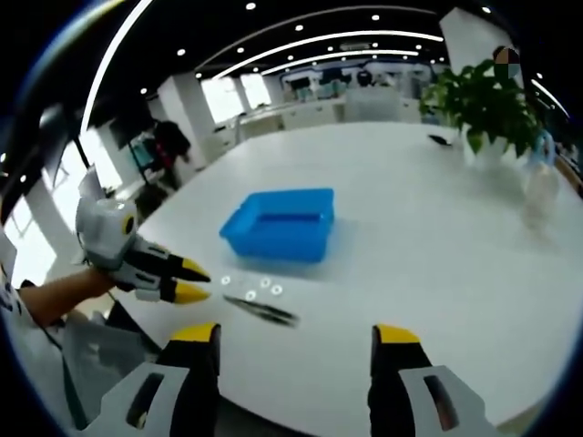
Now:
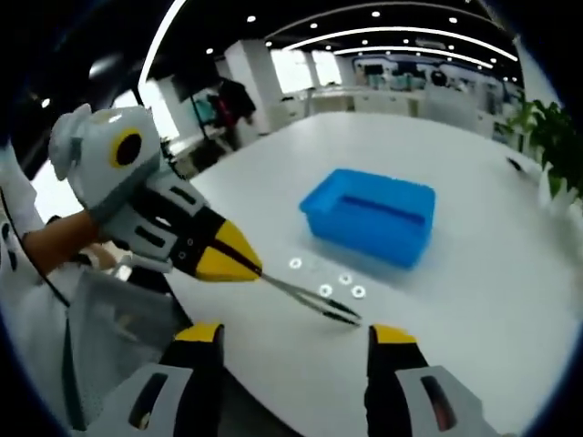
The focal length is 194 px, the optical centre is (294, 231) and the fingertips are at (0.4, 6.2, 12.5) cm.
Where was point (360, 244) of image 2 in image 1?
[272, 252]
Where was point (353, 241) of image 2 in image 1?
[267, 251]
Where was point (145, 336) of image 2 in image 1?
[124, 366]
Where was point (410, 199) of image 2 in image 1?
[311, 203]
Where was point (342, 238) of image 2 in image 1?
[258, 250]
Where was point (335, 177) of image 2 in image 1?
[250, 201]
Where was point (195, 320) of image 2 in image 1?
[161, 344]
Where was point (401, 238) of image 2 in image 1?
[304, 238]
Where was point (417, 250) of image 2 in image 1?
[323, 244]
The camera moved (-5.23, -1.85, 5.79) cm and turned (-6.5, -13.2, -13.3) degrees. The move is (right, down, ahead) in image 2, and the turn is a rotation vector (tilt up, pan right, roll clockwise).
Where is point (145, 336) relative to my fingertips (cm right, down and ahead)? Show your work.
In image 1: (124, 366)
Lens distortion: too large to triangulate
Depth ≈ 16.4 cm
Right of the camera ≈ -19.1 cm
Down from the camera ≈ 13.4 cm
Offset = (right, down, depth) − fingertips = (-19.1, 13.4, 16.4) − (0.4, 6.2, 12.5) = (-19.5, 7.2, 3.9) cm
Between the fingers? no
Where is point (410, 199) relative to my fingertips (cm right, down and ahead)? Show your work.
In image 1: (311, 203)
Lens distortion: too large to triangulate
Depth ≈ 25.6 cm
Right of the camera ≈ 17.8 cm
Down from the camera ≈ -4.9 cm
Offset = (right, down, depth) − fingertips = (17.8, -4.9, 25.6) − (0.4, 6.2, 12.5) = (17.4, -11.1, 13.1) cm
Between the fingers? no
